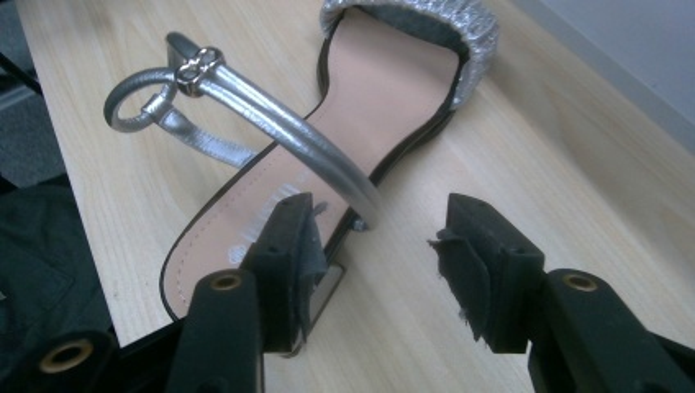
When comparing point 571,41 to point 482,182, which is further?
point 571,41

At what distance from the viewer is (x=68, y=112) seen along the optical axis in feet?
0.730

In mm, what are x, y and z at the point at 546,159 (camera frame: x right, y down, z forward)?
(105, -20, 186)

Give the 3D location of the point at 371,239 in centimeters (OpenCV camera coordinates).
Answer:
(1.3, 2.1, 17.8)

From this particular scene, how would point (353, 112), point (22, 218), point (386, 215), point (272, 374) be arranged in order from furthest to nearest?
1. point (22, 218)
2. point (353, 112)
3. point (386, 215)
4. point (272, 374)

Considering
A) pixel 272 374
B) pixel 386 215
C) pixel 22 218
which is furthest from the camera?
pixel 22 218

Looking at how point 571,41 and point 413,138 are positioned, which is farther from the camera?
point 571,41

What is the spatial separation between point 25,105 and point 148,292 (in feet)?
4.180

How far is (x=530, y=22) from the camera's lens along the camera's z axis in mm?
219

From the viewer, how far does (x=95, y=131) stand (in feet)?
0.706

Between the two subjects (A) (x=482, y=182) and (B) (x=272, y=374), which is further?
(A) (x=482, y=182)

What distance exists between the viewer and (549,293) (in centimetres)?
6.7

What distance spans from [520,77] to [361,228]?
12.9cm

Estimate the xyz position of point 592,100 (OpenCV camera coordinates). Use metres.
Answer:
(0.137, -0.054, 0.196)

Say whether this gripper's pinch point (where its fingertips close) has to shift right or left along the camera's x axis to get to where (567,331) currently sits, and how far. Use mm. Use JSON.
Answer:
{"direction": "right", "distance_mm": 28}

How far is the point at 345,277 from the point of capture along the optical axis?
17.2cm

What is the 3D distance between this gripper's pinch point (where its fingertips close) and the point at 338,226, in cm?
4.0

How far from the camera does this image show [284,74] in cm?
22.0

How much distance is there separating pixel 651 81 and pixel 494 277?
0.633ft

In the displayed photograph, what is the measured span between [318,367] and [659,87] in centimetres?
22.7

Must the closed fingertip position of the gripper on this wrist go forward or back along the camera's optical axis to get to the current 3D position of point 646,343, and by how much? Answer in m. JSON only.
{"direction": "back", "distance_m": 0.058}

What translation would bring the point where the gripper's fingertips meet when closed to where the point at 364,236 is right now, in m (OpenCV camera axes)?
(0.000, 0.011, 0.066)

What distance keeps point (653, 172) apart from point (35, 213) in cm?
43.3

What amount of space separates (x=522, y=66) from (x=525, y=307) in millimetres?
180

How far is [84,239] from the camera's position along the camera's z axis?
0.915 ft

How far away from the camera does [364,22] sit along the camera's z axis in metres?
0.228

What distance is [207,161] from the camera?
20.2 cm
